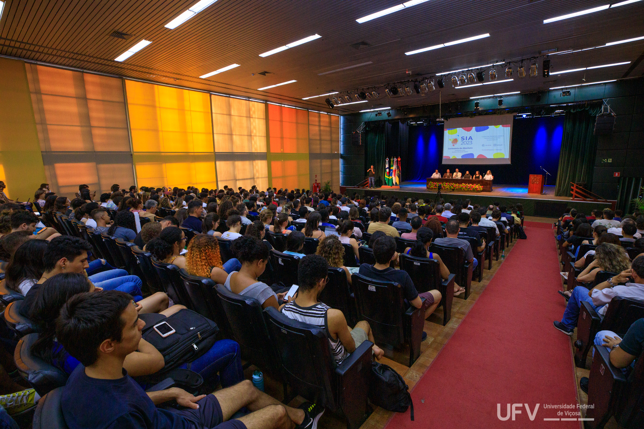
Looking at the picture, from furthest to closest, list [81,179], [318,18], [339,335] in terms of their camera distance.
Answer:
[81,179] > [318,18] > [339,335]

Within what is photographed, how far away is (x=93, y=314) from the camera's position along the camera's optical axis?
109 cm

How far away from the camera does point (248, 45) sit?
718 cm

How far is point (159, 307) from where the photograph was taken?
2508 mm

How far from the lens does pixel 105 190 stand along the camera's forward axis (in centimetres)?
962

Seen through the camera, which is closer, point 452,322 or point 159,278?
point 159,278

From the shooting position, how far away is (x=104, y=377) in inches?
44.2

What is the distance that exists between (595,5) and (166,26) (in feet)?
27.2

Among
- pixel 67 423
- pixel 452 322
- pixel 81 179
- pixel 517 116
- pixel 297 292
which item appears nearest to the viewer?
pixel 67 423

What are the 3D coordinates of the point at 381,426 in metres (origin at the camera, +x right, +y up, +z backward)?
(0.42, -1.51, -2.09)

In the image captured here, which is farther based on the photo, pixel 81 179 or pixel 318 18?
pixel 81 179

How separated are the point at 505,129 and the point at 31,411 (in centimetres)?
1659

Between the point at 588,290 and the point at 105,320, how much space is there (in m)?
4.03

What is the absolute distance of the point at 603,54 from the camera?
7934 millimetres

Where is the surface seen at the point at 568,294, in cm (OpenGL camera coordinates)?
(332, -108, -394)

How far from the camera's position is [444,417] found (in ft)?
7.05

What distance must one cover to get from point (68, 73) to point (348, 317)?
1089 centimetres

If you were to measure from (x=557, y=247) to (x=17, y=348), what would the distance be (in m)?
9.24

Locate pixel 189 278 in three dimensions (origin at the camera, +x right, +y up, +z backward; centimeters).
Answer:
(-107, -52, -237)

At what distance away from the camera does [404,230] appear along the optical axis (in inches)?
192

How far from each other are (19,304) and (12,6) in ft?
20.9

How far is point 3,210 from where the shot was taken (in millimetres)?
4480

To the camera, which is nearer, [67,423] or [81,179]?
[67,423]
